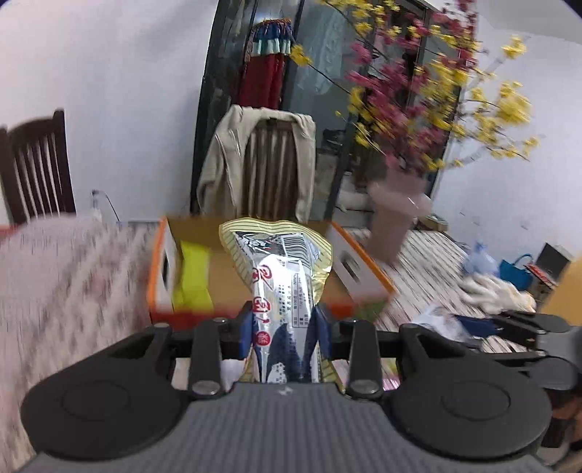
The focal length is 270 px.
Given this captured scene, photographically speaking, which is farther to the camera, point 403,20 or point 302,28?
point 403,20

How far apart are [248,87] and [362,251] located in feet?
3.603

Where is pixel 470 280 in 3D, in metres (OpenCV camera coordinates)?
(0.439, 0.094, 0.541)

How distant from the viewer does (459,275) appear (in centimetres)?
58.6

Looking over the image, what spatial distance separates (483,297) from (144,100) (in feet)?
5.971

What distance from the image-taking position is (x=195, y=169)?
1.639 metres

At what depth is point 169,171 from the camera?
1599mm

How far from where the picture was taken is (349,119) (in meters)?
1.944

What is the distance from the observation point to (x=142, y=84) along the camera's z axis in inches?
49.47

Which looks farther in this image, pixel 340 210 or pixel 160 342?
pixel 340 210

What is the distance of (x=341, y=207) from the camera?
2.850 metres

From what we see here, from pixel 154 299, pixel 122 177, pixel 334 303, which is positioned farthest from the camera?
pixel 122 177

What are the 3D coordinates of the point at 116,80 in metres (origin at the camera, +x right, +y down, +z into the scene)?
(-0.996, -0.938, 1.151)

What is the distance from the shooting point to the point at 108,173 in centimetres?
140.1

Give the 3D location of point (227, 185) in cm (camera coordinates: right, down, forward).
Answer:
(-25.6, -24.3, 113.6)

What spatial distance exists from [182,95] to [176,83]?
0.300 feet

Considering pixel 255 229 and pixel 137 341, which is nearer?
pixel 137 341

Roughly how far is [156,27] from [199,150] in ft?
2.896

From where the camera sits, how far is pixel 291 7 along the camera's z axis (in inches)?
54.47

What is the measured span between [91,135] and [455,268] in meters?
1.841

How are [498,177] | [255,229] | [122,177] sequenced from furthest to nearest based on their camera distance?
[498,177]
[122,177]
[255,229]

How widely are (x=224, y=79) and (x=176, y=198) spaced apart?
85.8cm

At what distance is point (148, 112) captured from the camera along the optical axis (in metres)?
1.361
